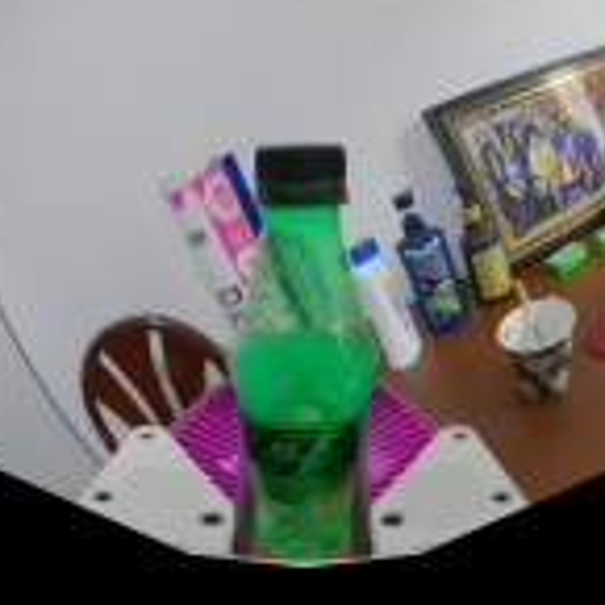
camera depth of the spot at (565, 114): 53.3 cm.
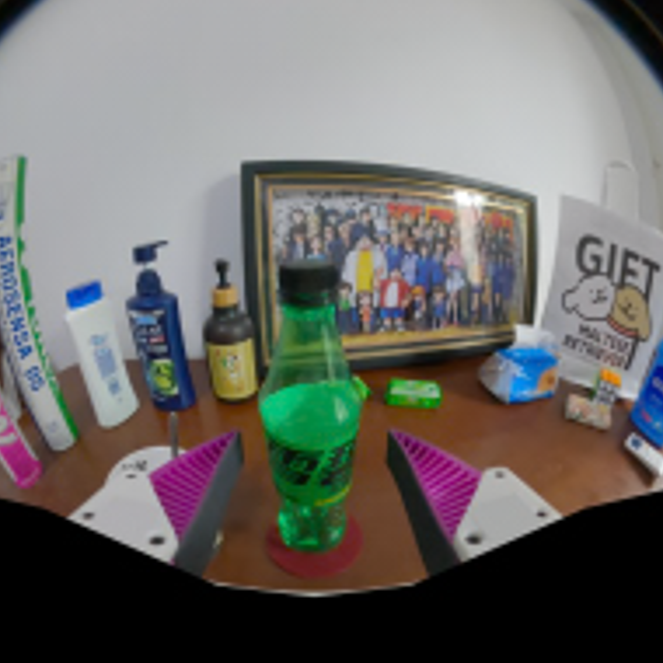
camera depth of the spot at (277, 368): 15.6 cm.
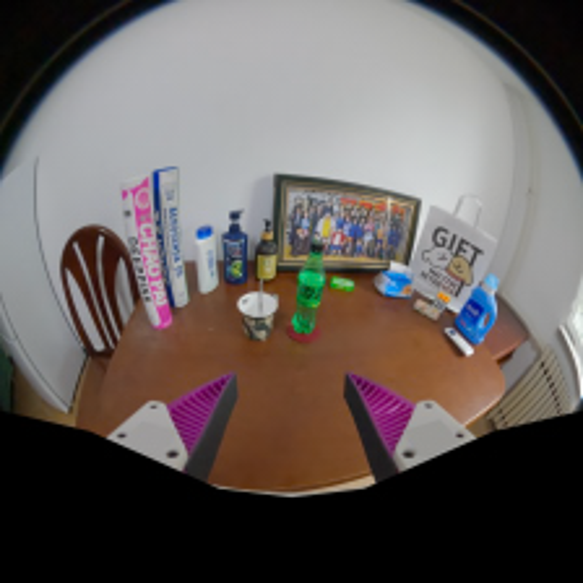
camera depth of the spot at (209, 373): 46.5 cm.
